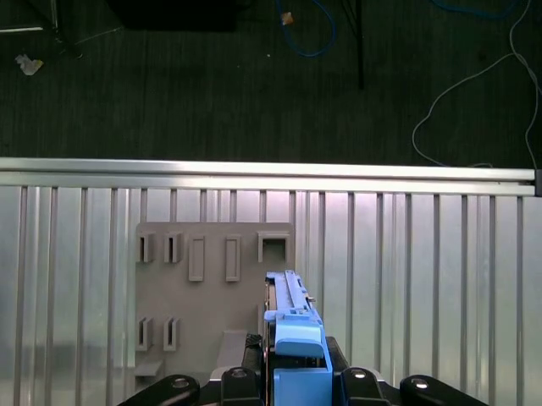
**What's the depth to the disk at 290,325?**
12.4 centimetres

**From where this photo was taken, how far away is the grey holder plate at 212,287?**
43.3 centimetres

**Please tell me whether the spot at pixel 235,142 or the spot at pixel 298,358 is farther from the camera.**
the spot at pixel 235,142

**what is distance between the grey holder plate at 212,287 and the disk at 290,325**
32.6 centimetres

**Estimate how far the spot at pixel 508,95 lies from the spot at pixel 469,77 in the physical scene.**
17.6 centimetres

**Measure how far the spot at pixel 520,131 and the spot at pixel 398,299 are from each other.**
128.0 centimetres

